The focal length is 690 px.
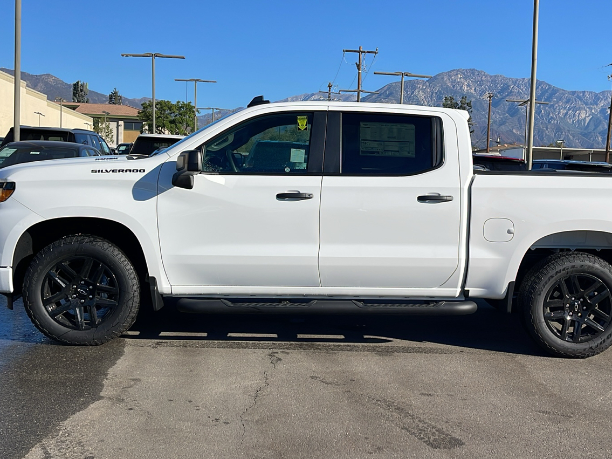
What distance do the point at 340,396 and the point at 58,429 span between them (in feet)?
5.86

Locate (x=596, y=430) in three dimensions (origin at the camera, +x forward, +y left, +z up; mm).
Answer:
(4150, -1798, -1248)

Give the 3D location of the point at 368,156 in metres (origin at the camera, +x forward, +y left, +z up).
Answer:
(5.57, -0.51, 0.59)

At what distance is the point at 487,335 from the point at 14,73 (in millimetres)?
17762

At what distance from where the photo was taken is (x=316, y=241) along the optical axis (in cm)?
545

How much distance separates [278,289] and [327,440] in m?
1.76

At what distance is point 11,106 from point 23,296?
59662 millimetres

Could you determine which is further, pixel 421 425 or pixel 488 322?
pixel 488 322

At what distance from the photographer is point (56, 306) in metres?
5.68

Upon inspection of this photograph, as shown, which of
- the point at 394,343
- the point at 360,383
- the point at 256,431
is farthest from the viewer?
the point at 394,343

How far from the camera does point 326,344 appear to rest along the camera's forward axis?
6.05 meters

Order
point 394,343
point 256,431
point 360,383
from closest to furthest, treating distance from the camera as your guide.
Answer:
1. point 256,431
2. point 360,383
3. point 394,343

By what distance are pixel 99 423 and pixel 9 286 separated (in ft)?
6.39

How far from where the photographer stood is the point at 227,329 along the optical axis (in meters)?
6.49

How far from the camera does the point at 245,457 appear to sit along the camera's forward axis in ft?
12.3

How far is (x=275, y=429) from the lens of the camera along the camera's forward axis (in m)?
4.14

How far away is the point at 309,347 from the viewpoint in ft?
19.5

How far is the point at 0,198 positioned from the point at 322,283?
8.74 ft

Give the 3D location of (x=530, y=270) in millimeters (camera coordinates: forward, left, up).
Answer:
(5647, -1884, -343)

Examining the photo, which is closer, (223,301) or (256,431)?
(256,431)

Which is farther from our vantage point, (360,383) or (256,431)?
(360,383)

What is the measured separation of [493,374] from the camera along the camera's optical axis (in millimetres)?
5240

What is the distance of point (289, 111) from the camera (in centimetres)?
568
